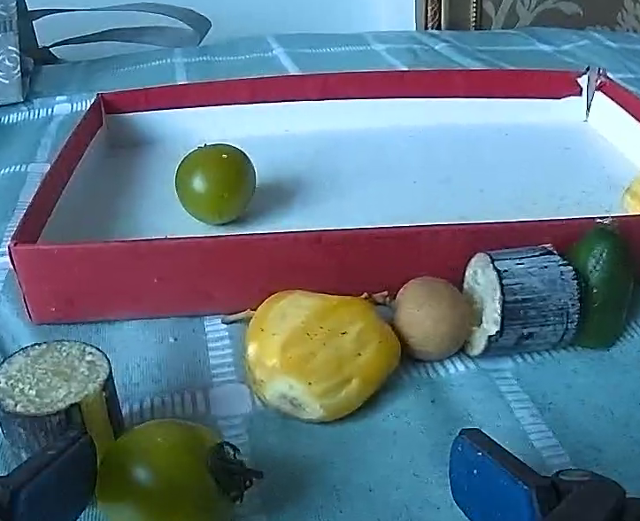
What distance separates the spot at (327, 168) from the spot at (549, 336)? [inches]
6.6 inches

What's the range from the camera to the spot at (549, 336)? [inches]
8.1 inches

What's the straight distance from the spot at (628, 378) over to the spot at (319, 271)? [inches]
4.4 inches

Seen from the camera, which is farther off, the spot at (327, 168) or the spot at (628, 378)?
the spot at (327, 168)

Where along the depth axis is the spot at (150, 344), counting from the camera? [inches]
8.8 inches

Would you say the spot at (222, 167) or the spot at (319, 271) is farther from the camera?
the spot at (222, 167)

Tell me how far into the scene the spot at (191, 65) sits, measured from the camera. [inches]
20.9 inches

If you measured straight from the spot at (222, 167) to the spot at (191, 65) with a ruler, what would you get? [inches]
11.4 inches

